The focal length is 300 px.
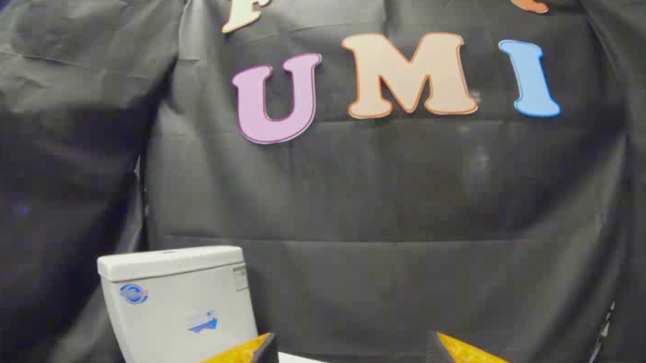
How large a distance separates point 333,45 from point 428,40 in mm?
266

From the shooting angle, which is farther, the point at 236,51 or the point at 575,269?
the point at 236,51

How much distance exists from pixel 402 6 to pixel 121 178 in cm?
104.9

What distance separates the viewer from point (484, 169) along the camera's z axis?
2.250ft

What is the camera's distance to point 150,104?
2.984ft

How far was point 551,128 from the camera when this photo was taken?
2.099 feet

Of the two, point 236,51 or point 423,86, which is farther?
point 236,51

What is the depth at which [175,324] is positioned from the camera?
0.46 m

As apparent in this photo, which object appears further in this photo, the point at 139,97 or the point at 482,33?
the point at 139,97

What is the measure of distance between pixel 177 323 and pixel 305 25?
3.124 ft

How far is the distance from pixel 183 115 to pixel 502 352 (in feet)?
4.32

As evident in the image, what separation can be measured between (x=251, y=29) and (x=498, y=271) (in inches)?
45.18

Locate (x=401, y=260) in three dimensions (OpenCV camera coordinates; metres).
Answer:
(0.201, 0.232, 0.727)

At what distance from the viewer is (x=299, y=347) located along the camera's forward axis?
76.0 centimetres

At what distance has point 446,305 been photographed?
682 mm

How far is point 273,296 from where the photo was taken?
80.1 centimetres

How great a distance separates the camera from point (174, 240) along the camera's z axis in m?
0.87

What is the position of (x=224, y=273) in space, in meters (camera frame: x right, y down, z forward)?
(-0.225, 0.224, 0.610)

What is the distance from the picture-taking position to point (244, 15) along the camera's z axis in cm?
85.9

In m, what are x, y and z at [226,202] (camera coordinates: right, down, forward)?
(-0.288, 0.065, 0.861)

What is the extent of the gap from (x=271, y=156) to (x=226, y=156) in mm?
148
